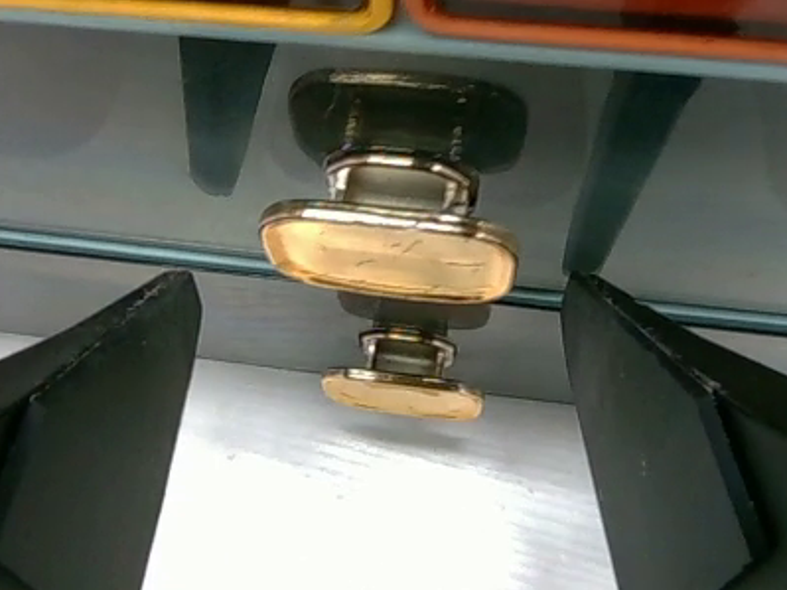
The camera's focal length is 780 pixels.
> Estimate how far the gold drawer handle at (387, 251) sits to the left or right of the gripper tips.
0.2 centimeters to the right
